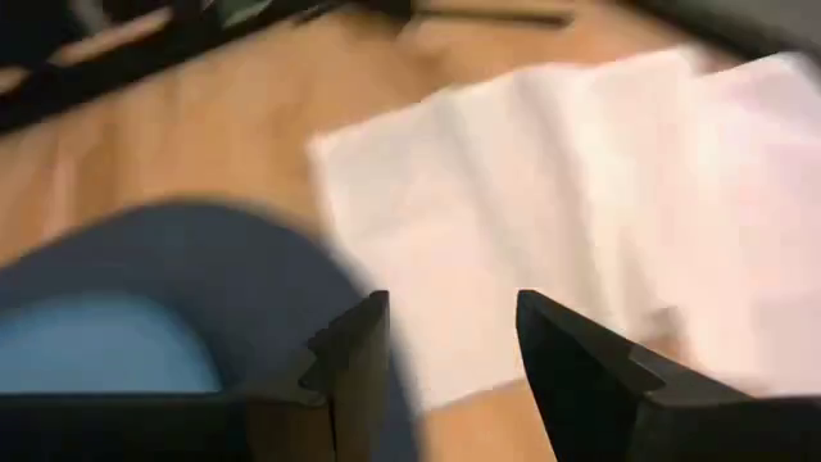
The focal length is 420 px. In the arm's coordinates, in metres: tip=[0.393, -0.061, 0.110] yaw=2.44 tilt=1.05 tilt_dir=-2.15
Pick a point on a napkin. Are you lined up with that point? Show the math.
Napkin: pixel (539, 205)
Going straight down, the gripper lands at: (483, 421)
Offset right in the image ≈ 0.051 m
Offset up in the image ≈ 0.129 m
Image right, in the arm's axes = (cos(yaw), sin(yaw)) = (cos(2.44), sin(2.44)) = (-0.764, 0.645)
Image up, in the arm's axes = (-sin(yaw), cos(yaw)) = (-0.645, -0.764)
Move = offset right × image right + offset up × image up = 0.051 × (-0.764, 0.645) + 0.129 × (-0.645, -0.764) = (-0.122, -0.066) m
Goal = tip + move = (0.393, -0.061) + (-0.122, -0.066) = (0.271, -0.127) m
Distance to move = √((-0.122)² + (-0.066)²) = 0.139 m
Lined up (within 0.02 m)? 0.139 ≥ 0.02, so no
